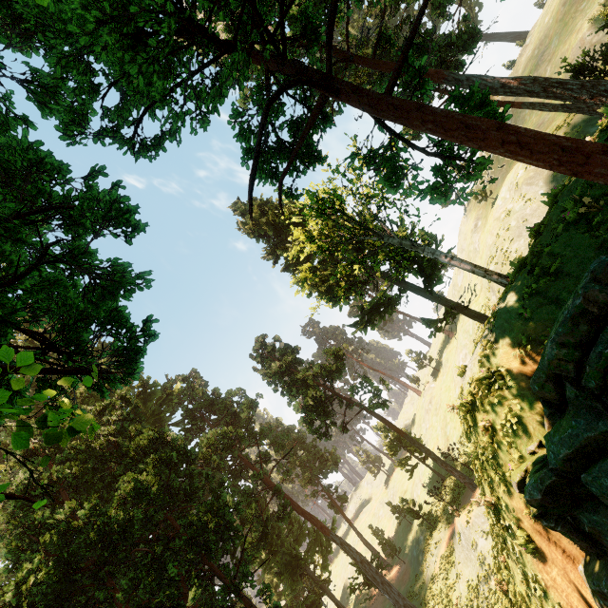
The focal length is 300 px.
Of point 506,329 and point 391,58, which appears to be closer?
point 506,329

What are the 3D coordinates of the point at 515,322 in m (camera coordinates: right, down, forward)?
(7.05, 0.62, 10.14)

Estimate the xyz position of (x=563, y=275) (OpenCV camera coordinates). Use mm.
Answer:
(7839, -846, 9172)

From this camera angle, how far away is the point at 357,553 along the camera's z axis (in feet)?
90.9

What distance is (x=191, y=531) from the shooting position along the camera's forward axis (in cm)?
1802

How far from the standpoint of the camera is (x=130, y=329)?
11234mm

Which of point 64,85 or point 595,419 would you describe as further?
point 64,85

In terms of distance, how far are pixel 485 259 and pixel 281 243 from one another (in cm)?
2329

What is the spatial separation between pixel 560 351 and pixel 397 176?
5.98m

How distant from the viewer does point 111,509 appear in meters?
17.4

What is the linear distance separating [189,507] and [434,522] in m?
22.8

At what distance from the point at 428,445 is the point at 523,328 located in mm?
38460

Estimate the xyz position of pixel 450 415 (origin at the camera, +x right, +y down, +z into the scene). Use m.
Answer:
(18.01, 13.70, 37.31)

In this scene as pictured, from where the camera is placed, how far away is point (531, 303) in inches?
383

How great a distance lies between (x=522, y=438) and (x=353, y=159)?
10.5 metres

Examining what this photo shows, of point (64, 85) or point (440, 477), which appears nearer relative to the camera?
point (64, 85)

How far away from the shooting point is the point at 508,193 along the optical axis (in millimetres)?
32469

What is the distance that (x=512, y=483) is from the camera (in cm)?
920

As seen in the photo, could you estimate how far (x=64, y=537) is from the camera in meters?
17.1

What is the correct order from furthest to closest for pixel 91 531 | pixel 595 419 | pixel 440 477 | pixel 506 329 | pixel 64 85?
1. pixel 440 477
2. pixel 91 531
3. pixel 64 85
4. pixel 506 329
5. pixel 595 419

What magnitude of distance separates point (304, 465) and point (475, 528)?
1179 inches

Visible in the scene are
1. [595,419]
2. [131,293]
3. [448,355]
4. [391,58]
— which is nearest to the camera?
[595,419]

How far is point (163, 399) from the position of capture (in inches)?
1455
